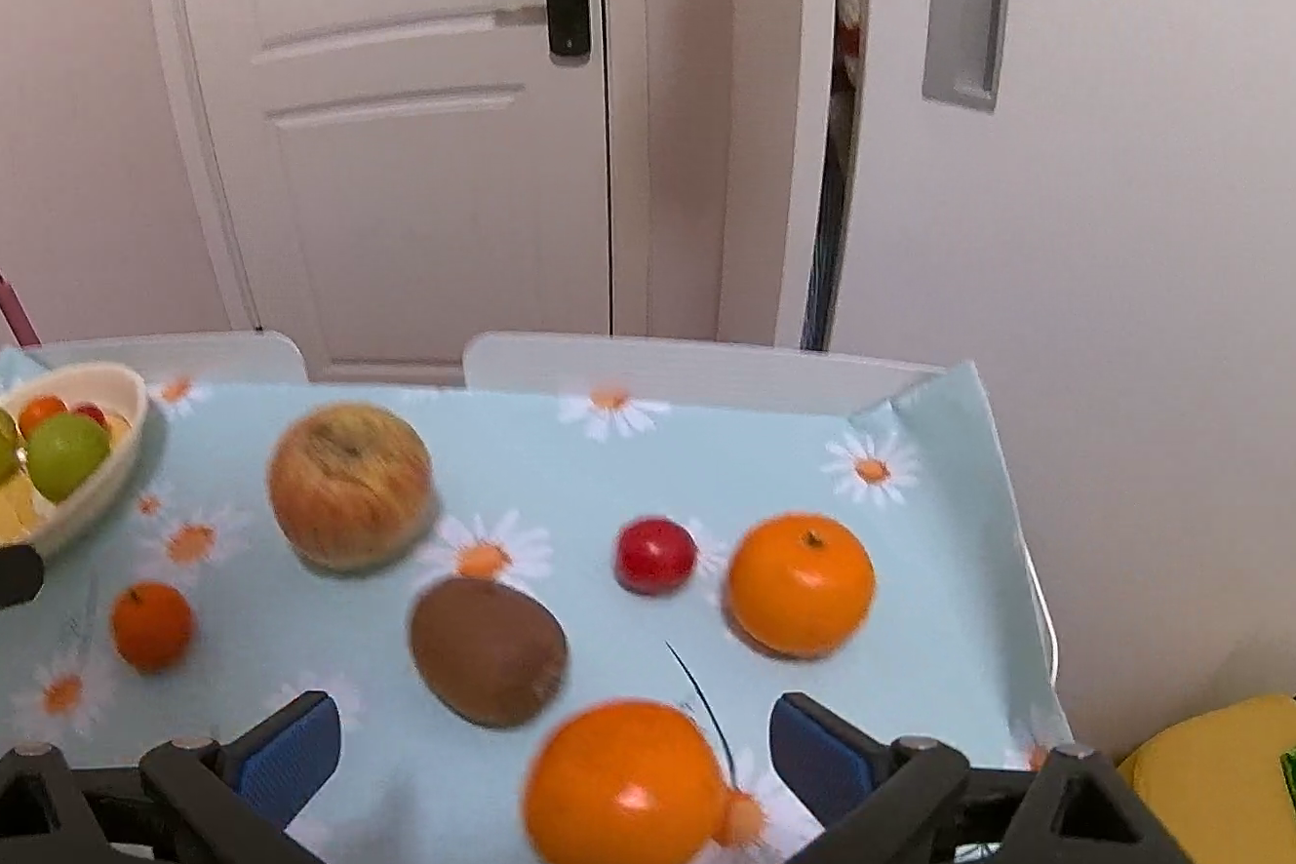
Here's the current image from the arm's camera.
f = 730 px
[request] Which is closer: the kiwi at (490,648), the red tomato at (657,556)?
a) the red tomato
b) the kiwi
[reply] b
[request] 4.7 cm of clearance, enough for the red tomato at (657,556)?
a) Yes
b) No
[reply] a
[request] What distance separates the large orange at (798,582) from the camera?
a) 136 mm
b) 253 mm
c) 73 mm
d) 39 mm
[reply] b
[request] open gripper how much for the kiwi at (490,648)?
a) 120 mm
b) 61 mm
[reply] b
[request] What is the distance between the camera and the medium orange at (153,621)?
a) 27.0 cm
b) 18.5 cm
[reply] a
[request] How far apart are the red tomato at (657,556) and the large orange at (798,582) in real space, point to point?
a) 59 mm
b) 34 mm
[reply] a
